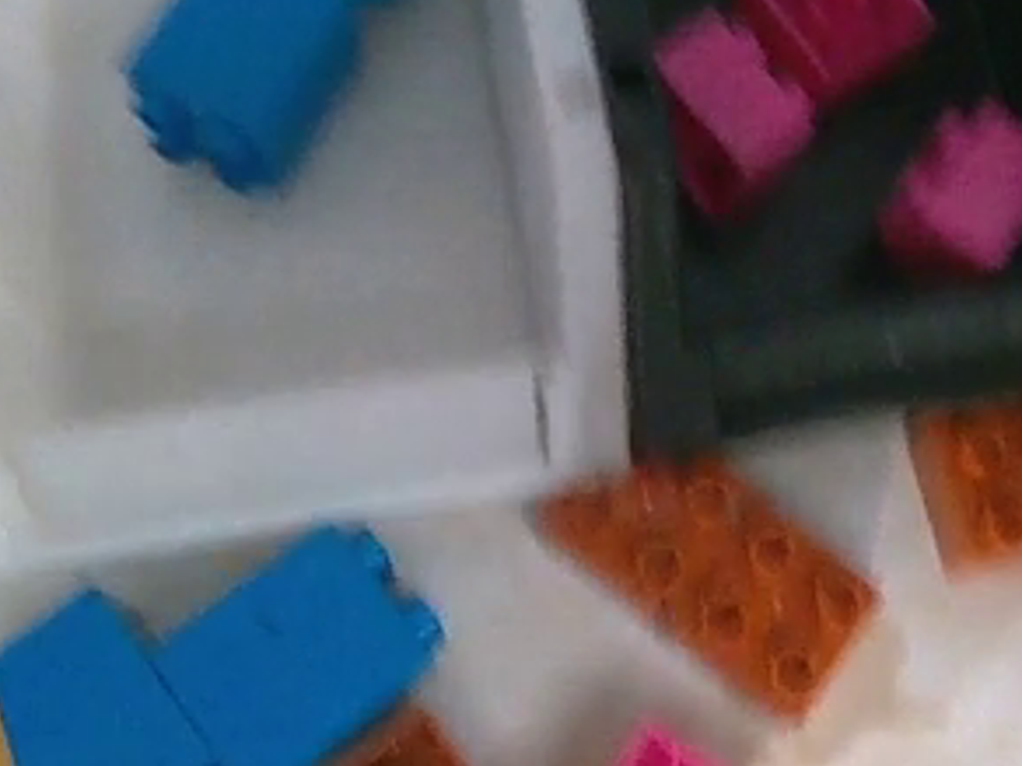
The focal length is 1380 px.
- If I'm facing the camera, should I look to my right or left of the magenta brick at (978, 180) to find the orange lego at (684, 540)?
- right
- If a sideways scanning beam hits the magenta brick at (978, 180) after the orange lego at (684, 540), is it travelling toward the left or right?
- right
